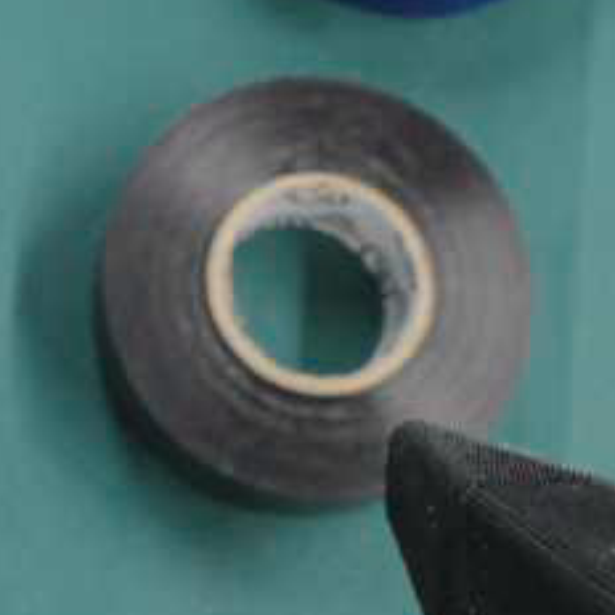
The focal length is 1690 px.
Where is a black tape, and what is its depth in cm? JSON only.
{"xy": [351, 160], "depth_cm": 27.5}
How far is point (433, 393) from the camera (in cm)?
26.8
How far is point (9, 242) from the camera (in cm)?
28.4
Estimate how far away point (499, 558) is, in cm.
13.3
